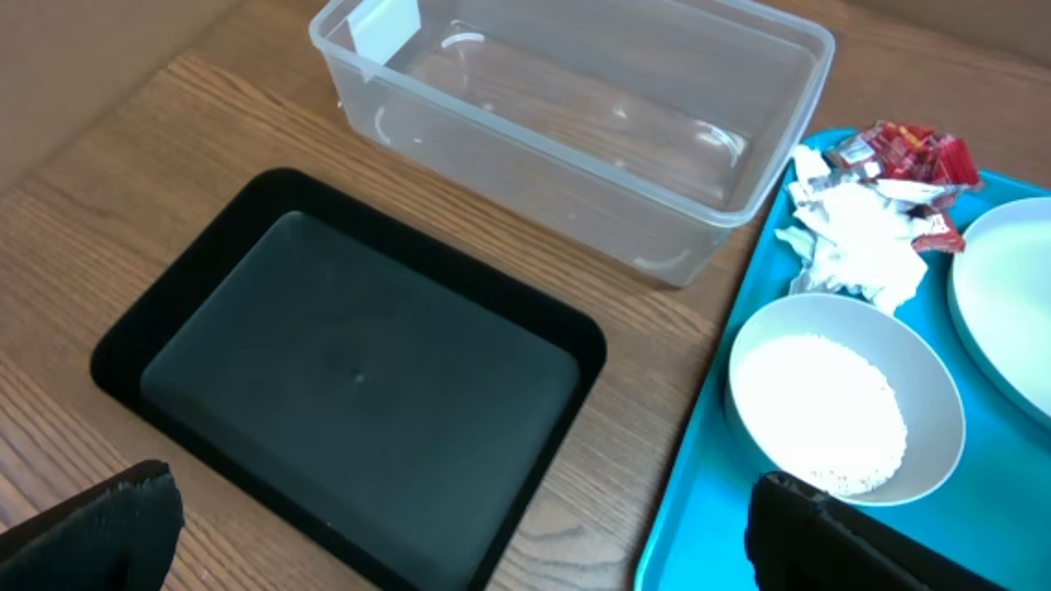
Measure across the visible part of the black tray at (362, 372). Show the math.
Real size ≈ 27.1 cm
Edge pixels: (158, 280), (537, 482)
Size in pixels = sqrt((537 - 158)^2 + (482 - 280)^2) = 429 px
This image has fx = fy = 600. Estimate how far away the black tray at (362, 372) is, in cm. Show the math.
Depth = focal length * real size / size in pixels = 600 * 27.1 / 429 = 37.9 cm
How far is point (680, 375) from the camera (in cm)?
38.3
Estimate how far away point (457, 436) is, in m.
0.368
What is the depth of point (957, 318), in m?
0.380
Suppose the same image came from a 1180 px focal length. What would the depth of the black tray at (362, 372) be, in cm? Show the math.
Depth = focal length * real size / size in pixels = 1180 * 27.1 / 429 = 74.5 cm
